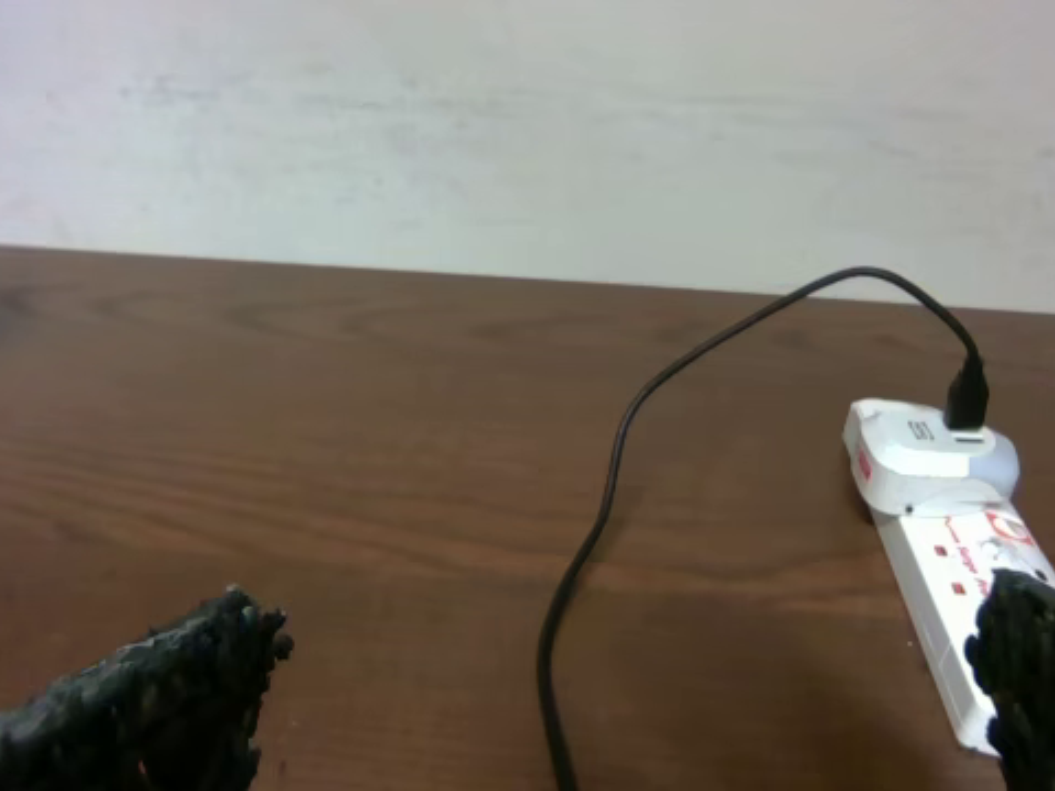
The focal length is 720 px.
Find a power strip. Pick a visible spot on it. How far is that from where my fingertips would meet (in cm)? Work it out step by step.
Where the fingertips would meet: at (600, 654), depth ≈ 9.5 cm
Power strip: at (933, 473), depth ≈ 31.7 cm
Forward = object depth - fingertip depth = 31.7 - 9.5 = 22.2 cm
Right of the fingertips ≈ 14.8 cm
Down from the fingertips ≈ 0.1 cm
Distance = √(forward² + right² + down²) = √(22.2² + 14.8² + 0.1²) = 26.7 cm
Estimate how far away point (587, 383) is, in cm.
47.2
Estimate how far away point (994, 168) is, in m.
0.55
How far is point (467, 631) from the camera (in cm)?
29.8
